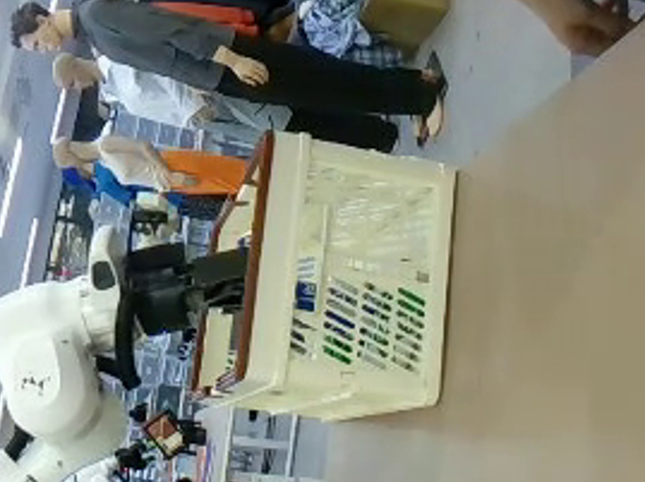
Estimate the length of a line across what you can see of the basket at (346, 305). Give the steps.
Actual size: about 19.9 cm
Opposite edges: (250, 268), (445, 297)
Apparent size = sqrt((445 - 250)^2 + (297 - 268)^2) = 197 px
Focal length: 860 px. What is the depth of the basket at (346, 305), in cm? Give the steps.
Distance = focal length * actual size / apparent size = 860 * 19.9 / 197 = 86.9 cm
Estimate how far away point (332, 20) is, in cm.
357.4
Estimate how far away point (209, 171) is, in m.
4.48
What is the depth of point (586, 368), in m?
0.58
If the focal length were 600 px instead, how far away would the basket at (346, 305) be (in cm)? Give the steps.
Distance = focal length * actual size / apparent size = 600 * 19.9 / 197 = 60.6 cm
